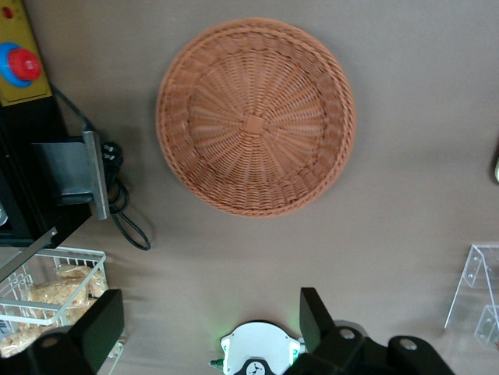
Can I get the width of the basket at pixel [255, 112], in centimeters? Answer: 29
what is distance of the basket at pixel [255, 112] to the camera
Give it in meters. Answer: 0.47
